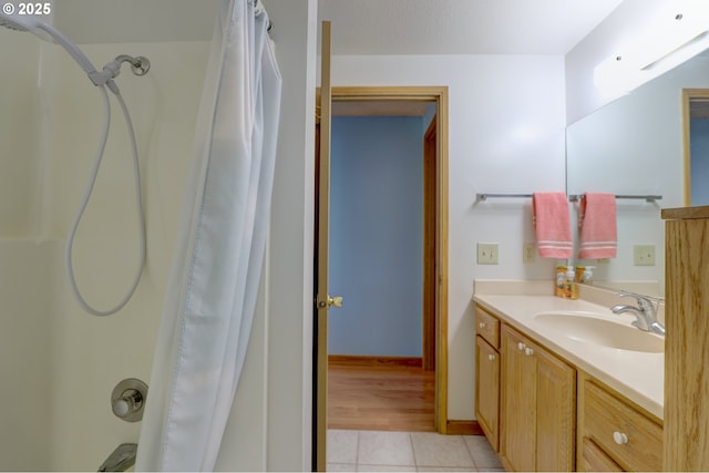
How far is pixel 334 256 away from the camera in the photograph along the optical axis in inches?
118

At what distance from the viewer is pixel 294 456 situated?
84 cm

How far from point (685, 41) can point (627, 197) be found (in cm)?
67

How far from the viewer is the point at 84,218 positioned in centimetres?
86

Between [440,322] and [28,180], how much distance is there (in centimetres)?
200

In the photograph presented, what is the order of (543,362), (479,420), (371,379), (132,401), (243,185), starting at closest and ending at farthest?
(243,185)
(132,401)
(543,362)
(479,420)
(371,379)

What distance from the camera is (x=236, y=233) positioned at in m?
0.67

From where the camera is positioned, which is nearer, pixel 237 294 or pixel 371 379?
pixel 237 294

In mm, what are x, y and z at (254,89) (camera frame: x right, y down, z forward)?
(-238, -350, 715)

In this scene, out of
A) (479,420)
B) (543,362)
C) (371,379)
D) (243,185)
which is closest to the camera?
(243,185)

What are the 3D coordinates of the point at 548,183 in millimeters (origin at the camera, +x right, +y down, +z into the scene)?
(1259, -344, 1948)

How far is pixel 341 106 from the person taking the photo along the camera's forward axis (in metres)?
2.82

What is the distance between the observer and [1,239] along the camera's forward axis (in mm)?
833

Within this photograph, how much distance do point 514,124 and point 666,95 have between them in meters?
0.75

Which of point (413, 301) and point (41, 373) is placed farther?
point (413, 301)

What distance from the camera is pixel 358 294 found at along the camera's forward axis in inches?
118

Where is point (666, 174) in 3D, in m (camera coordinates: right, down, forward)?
(1.34, -0.27, 1.29)

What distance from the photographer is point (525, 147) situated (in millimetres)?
1957

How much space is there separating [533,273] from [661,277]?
66 cm

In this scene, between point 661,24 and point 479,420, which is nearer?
point 661,24

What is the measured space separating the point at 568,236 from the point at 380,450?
1.69m

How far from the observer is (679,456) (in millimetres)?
477

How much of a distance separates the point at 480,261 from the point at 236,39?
1.80 meters
